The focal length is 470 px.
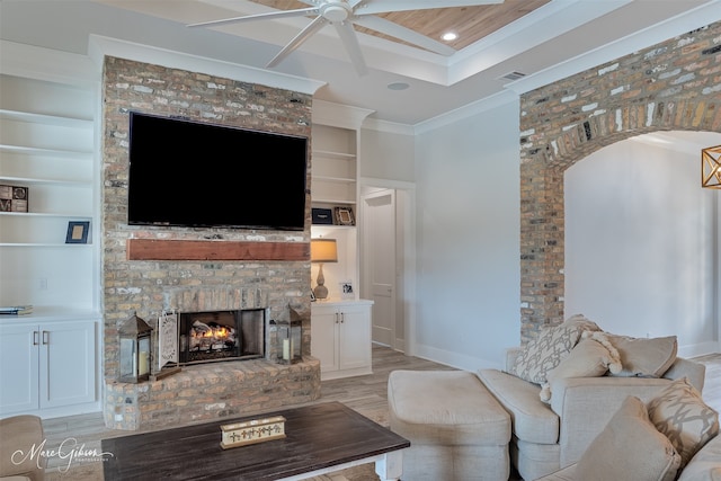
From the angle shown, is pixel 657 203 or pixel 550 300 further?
pixel 657 203

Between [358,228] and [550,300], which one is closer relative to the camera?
[550,300]

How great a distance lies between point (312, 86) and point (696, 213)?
5.71m

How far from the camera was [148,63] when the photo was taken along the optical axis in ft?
13.1

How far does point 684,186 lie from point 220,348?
21.1 ft

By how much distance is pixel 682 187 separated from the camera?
6449mm

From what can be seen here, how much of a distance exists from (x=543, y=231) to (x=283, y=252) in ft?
8.38

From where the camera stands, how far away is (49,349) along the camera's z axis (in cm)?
388

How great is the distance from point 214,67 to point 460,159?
297 cm

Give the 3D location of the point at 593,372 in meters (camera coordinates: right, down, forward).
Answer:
(1.34, 0.76, 2.69)

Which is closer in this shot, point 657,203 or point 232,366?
point 232,366

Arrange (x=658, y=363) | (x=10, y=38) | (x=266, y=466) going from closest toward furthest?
(x=266, y=466) < (x=658, y=363) < (x=10, y=38)

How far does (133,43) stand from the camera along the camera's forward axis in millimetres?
3850

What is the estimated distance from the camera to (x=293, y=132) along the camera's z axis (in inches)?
185

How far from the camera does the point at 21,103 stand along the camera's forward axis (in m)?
4.22

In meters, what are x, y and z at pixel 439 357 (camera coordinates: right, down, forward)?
(1.01, 1.49, 5.93)

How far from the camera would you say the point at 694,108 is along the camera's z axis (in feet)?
11.2

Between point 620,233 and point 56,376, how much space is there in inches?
236

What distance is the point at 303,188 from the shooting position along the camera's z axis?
4770 mm

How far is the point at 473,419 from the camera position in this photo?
259 centimetres

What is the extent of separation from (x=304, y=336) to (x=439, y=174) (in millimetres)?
2728

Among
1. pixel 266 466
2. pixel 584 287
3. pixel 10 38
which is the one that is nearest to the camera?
pixel 266 466

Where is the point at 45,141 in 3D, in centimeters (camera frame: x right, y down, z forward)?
(-291, -92, 432)
